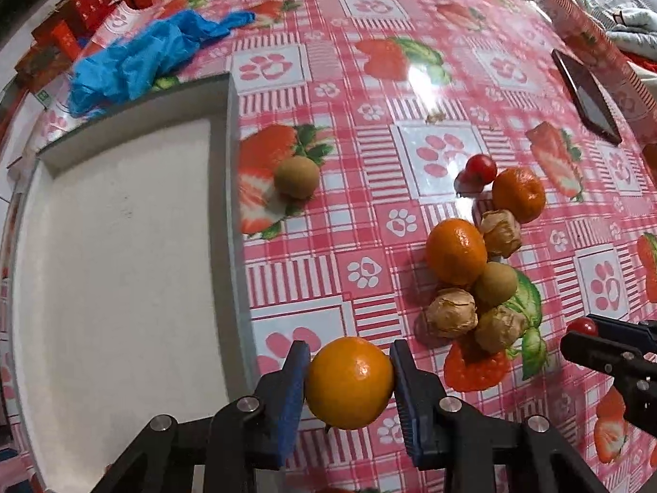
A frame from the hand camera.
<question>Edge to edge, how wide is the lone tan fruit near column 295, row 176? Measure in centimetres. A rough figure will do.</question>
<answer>Approximately 3 cm.</answer>
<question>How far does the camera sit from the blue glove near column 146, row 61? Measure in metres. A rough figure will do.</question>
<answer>The depth is 0.17 m.</answer>
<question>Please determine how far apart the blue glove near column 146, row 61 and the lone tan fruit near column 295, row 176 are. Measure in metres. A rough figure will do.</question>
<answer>0.21 m</answer>
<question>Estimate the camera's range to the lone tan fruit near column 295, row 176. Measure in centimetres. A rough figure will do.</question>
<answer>16 cm or so.</answer>
